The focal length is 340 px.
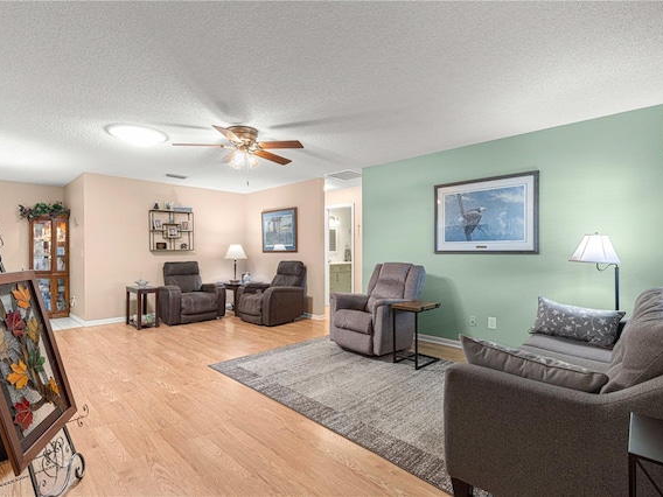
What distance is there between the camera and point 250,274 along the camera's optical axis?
7343 mm

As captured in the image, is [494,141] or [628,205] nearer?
[628,205]

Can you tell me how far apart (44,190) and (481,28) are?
298 inches

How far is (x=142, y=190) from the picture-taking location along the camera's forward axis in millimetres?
5990

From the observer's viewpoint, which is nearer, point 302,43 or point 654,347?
point 654,347

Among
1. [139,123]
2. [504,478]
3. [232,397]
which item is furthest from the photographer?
[139,123]

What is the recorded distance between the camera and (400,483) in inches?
68.7

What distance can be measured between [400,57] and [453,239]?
252 centimetres

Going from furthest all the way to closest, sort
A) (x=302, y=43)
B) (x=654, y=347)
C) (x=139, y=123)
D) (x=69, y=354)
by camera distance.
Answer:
(x=69, y=354)
(x=139, y=123)
(x=302, y=43)
(x=654, y=347)

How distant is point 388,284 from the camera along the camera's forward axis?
166 inches

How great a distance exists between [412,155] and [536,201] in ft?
5.29

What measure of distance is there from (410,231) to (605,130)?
7.42 feet

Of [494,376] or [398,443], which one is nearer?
[494,376]

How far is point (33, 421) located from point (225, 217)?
5946 mm

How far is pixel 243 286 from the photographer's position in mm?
6057

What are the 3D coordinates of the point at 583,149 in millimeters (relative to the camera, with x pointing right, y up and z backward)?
(2452, 960, -3301)

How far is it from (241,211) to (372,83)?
5.48 m

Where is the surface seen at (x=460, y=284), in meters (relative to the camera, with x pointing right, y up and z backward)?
(1.58, -0.44, -4.14)

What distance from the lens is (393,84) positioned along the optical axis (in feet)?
8.38

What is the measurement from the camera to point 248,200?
24.5 feet

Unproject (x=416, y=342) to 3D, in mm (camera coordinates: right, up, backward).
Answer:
(858, -952, -3436)

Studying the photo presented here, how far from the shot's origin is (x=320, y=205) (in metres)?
5.88

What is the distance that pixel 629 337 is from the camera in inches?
54.7
